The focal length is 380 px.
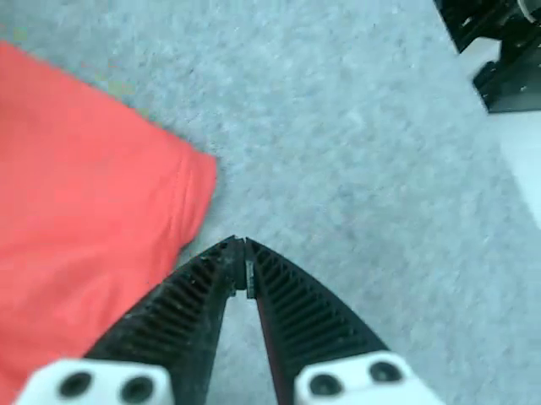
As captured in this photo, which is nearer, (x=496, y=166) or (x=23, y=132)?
(x=23, y=132)

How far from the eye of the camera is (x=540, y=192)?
0.593m

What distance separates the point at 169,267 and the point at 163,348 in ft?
0.475

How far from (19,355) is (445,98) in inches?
13.08

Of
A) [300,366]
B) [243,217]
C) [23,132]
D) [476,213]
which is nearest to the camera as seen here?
[300,366]

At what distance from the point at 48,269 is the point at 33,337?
37mm

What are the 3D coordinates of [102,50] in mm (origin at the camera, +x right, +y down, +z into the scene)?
(-91, -83, 216)

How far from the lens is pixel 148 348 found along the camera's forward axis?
0.086 metres

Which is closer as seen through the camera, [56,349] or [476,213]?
[56,349]

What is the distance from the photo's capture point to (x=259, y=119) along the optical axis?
25.2 cm

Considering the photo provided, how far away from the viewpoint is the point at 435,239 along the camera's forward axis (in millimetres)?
316

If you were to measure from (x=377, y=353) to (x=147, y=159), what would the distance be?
173mm

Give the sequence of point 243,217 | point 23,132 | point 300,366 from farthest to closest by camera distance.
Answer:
1. point 243,217
2. point 23,132
3. point 300,366

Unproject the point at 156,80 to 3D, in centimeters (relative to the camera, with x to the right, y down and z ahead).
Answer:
(-6.4, -6.9, 22.8)

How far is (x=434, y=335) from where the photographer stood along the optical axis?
32.7 cm

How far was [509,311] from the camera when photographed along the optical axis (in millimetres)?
356

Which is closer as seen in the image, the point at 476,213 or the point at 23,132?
the point at 23,132

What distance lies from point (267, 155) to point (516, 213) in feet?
0.801

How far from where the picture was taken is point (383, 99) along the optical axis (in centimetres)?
28.3

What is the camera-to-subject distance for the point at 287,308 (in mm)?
102

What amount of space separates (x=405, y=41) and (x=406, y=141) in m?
0.073

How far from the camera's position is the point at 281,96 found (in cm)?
25.6

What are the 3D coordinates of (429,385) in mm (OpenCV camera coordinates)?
(141, 162, 332)
